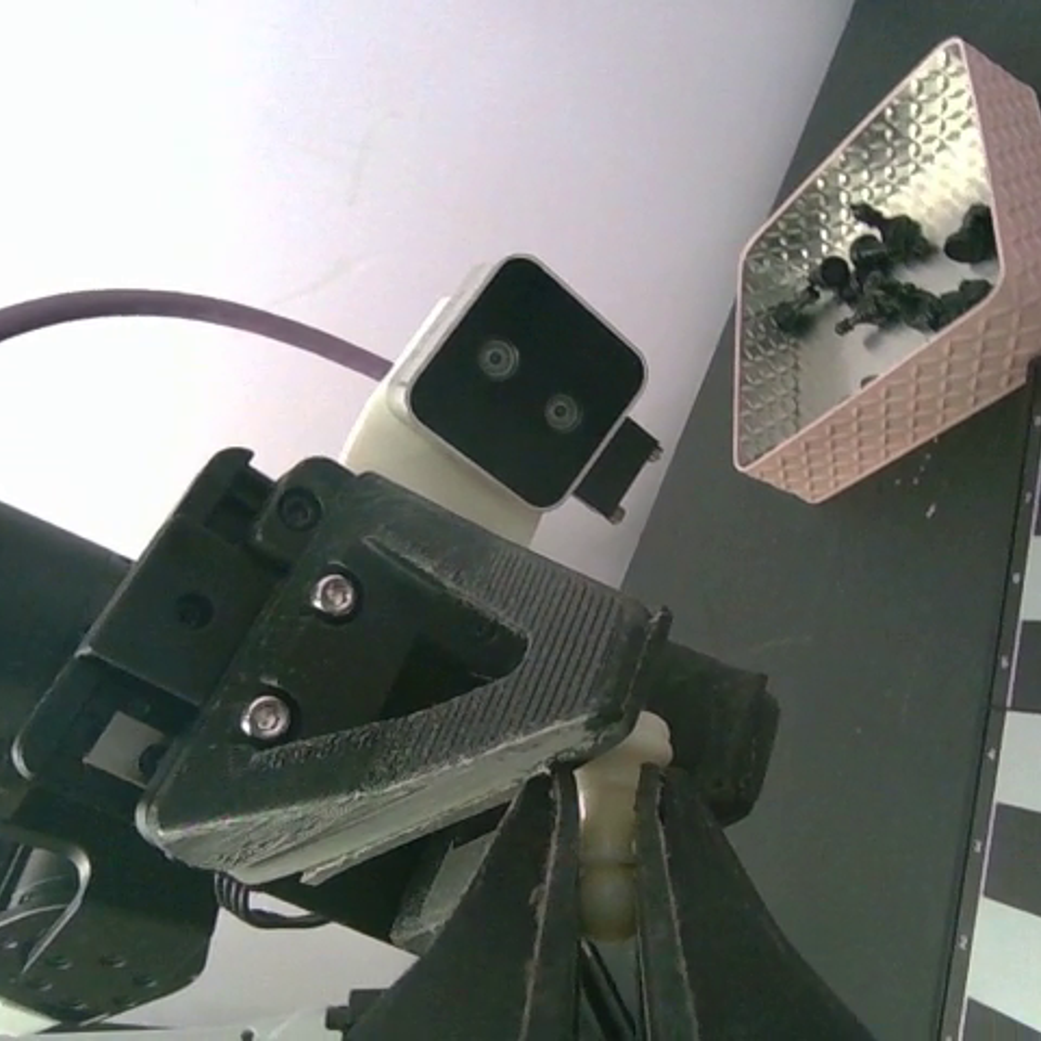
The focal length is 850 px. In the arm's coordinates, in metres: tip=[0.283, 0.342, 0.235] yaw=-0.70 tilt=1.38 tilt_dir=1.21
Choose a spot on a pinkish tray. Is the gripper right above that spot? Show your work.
Pinkish tray: pixel (970, 358)
Going straight down, the gripper lands at: (605, 818)
Offset right in the picture ≈ -0.027 m, after correcting for the viewing angle (in raw pixels, the point is right of the landing spot)
Offset up in the picture ≈ 0.245 m
Picture right, in the arm's axes = (cos(yaw), sin(yaw)) = (cos(-0.70), sin(-0.70)) = (0.765, -0.644)
Picture up, in the arm's axes = (-sin(yaw), cos(yaw)) = (0.644, 0.765)
Move = offset right × picture right + offset up × picture up = -0.027 × (0.765, -0.644) + 0.245 × (0.644, 0.765) = (0.137, 0.205) m
Goal = tip + move = (0.283, 0.342) + (0.137, 0.205) = (0.420, 0.547) m
Distance to move = √(0.137² + 0.205²) = 0.247 m
Lined up (within 0.02 m)? 0.247 ≥ 0.02, so no
